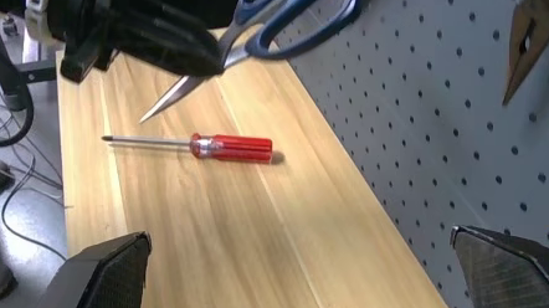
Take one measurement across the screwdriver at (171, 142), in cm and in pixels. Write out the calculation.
Actual size ≈ 18.2 cm
Endpoints: (102, 137), (272, 151)
Apparent size = √((272 - 102)² + (151 - 137)²) = 171 px
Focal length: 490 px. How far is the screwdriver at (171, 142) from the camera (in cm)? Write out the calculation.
Depth = focal length · actual size / apparent size = 490 · 18.2 / 171 = 52.2 cm
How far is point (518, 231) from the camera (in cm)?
30.8
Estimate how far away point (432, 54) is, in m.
0.349
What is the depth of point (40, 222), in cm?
119.2
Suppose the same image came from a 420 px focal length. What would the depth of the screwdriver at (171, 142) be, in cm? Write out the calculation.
Depth = focal length · actual size / apparent size = 420 · 18.2 / 171 = 44.7 cm
